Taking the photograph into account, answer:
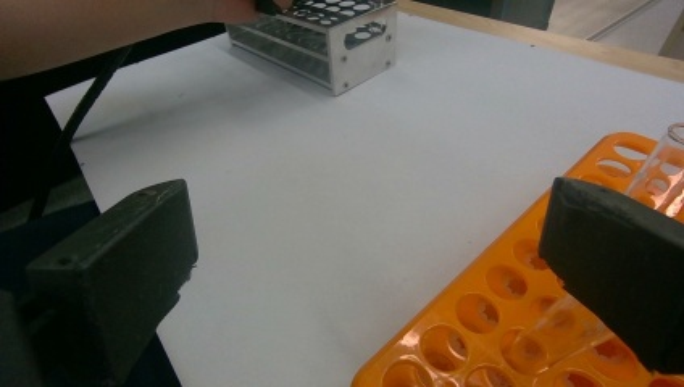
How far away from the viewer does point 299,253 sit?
246 millimetres

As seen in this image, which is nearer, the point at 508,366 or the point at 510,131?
the point at 508,366

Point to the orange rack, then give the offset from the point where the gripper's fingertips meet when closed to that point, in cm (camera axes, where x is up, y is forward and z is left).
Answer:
[518,323], offset (-4.9, 3.7, -6.7)

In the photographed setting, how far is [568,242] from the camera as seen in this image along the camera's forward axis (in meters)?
0.077

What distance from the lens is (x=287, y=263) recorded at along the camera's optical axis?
24.1 centimetres

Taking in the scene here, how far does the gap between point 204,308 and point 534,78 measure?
0.392 meters

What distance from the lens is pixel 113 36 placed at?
12.39 inches

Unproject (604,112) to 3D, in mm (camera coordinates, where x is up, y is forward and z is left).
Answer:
(76, 326, -246)

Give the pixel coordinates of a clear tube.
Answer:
[662, 171]

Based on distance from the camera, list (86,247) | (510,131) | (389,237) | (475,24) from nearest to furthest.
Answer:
(86,247) → (389,237) → (510,131) → (475,24)

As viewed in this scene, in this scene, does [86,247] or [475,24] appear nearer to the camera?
[86,247]

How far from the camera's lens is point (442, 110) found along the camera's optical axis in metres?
0.354

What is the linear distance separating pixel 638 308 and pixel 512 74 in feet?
1.259

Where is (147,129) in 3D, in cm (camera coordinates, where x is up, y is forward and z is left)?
(6.9, 38.2, 21.2)

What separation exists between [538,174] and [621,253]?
0.236 meters

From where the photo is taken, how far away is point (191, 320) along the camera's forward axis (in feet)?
0.715

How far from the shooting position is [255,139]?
34.9cm

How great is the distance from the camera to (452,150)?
1.011 ft

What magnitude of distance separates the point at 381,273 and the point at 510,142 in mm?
176
